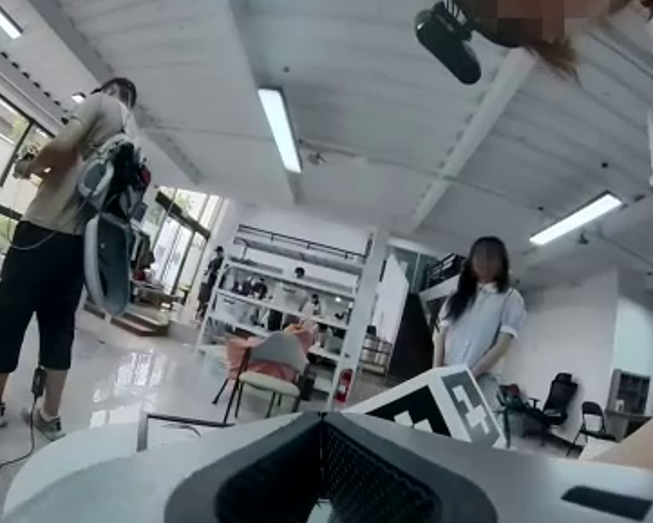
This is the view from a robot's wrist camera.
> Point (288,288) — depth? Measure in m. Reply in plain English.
Estimated at 3.72 meters.
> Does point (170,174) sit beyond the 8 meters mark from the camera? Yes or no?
no
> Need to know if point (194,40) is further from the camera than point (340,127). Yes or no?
no
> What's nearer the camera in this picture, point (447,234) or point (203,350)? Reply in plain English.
Point (203,350), it seems.
